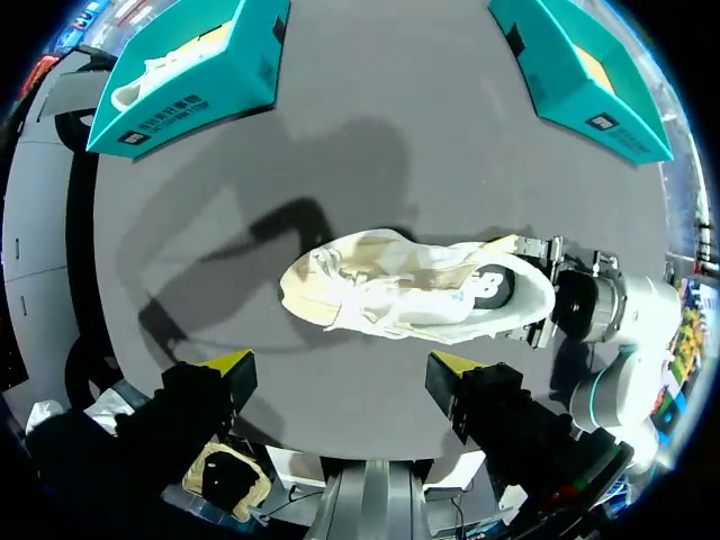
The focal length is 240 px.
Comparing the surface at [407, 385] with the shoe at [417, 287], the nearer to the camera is the shoe at [417, 287].
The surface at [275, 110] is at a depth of 10.6 inches.
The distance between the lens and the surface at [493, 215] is 10.3 inches.
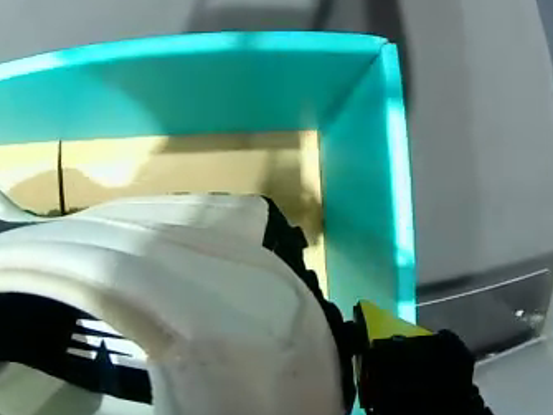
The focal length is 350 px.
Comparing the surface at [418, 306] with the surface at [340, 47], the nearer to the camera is the surface at [340, 47].
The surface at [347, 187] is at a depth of 7.8 inches.
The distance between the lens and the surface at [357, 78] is 6.1 inches.
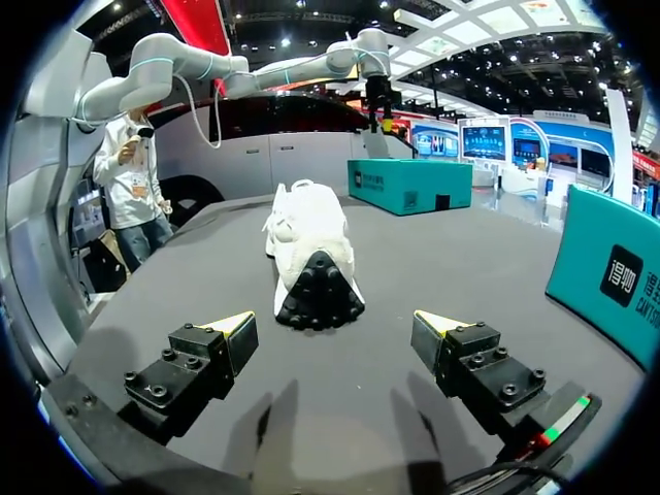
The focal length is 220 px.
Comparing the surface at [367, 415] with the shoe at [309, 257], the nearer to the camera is the surface at [367, 415].
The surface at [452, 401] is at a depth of 4.0 inches.
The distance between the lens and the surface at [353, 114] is 101.8 inches.
